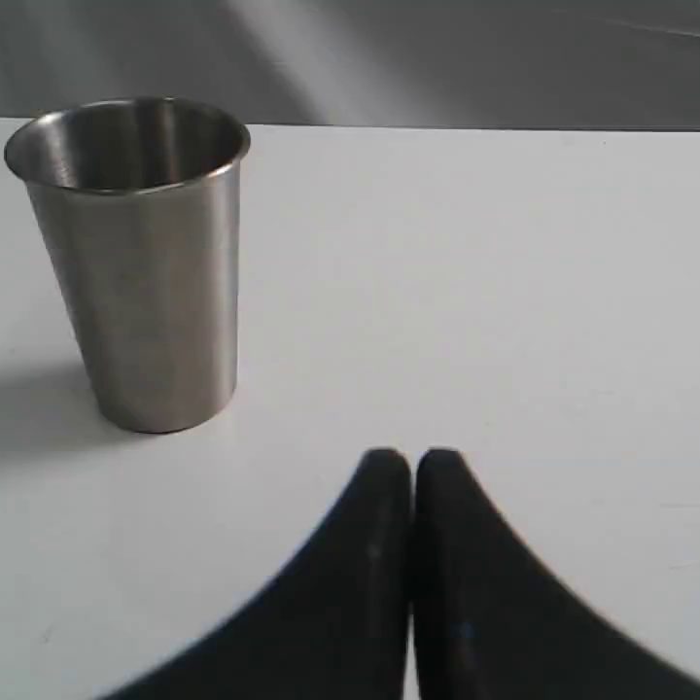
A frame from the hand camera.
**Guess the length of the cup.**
My estimate is 137 mm.

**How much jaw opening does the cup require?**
72 mm, roughly.

